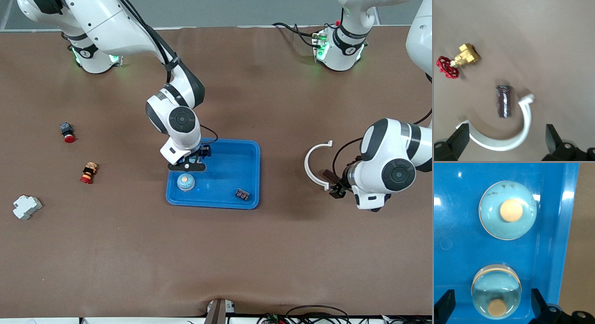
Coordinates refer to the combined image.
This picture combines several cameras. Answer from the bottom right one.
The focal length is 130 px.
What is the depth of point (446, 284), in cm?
17.2
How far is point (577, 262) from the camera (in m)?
0.176
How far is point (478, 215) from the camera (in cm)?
15.5
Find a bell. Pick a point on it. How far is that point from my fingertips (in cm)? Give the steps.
Where the fingertips would meet: pixel (492, 291), depth ≈ 16.4 cm
Bell: pixel (508, 210), depth ≈ 11.4 cm
Ahead = object depth - fingertip depth = 11.4 - 16.4 = -5.0 cm
Right of the fingertips ≈ 1.7 cm
Down from the fingertips ≈ -8.9 cm
Straight-line distance = √(ahead² + right² + down²) = √((-5.0)² + 1.7² + (-8.9)²) = 10.3 cm
